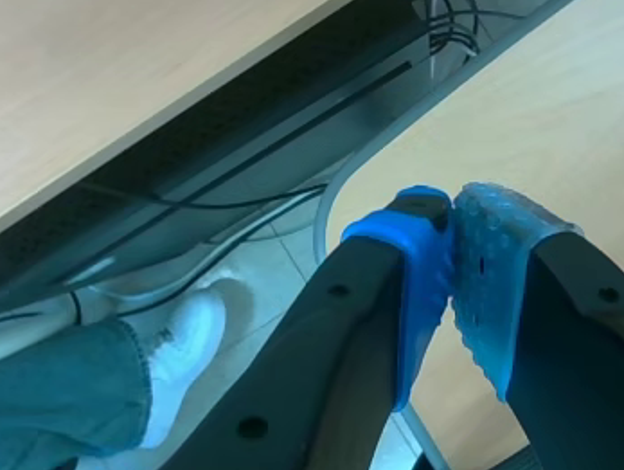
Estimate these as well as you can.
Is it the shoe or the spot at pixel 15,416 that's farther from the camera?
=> The shoe.
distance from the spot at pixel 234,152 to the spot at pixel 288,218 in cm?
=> 55.6 cm.
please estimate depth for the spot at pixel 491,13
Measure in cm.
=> 102.7 cm.
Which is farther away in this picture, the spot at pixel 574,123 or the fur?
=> Fur not found.
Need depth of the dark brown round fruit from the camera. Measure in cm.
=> No dark brown round fruit visible.
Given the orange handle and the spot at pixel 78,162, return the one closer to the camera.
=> No orange handle in view.
